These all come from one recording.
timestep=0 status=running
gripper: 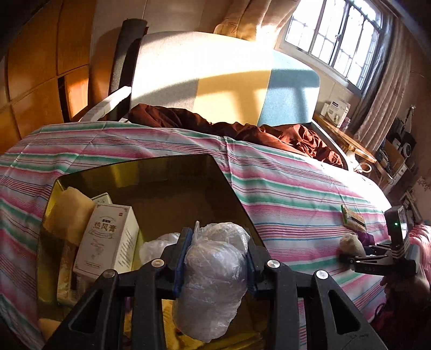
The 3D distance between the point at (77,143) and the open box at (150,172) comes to 28 centimeters.
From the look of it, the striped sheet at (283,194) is 33 centimeters from the camera.
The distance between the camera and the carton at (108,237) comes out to 15 centimeters.
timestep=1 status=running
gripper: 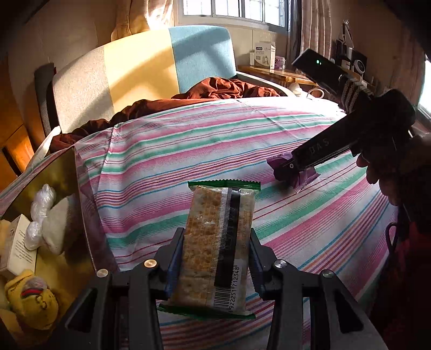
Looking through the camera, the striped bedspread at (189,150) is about 26 centimeters away.
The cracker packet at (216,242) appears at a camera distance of 10 centimeters.
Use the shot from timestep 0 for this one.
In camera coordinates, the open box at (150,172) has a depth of 26 centimeters.
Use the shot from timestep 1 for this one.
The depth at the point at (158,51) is 63 centimeters.
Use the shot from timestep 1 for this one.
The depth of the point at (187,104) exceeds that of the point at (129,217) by 24 centimeters.
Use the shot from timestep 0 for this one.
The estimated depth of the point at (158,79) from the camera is 73 centimeters.
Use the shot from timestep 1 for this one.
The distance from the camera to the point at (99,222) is 16 centimeters.
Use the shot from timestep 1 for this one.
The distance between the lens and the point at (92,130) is 40 centimeters.
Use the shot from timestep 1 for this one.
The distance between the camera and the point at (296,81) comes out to 78 centimeters.
